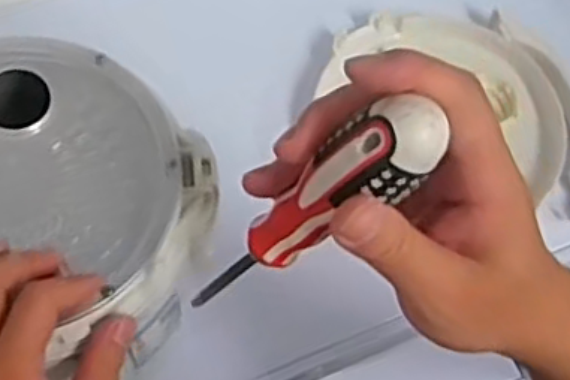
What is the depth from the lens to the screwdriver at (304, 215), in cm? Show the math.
Edge pixels: (197, 307), (410, 93)
Real span across the view ≈ 12.8 cm
Span in the image = sqrt((410 - 197)^2 + (307 - 93)^2) = 302 px
Focal length ≈ 890 px
Distance from the camera = focal length * real span / span in the image = 890 * 12.8 / 302 = 37.7 cm
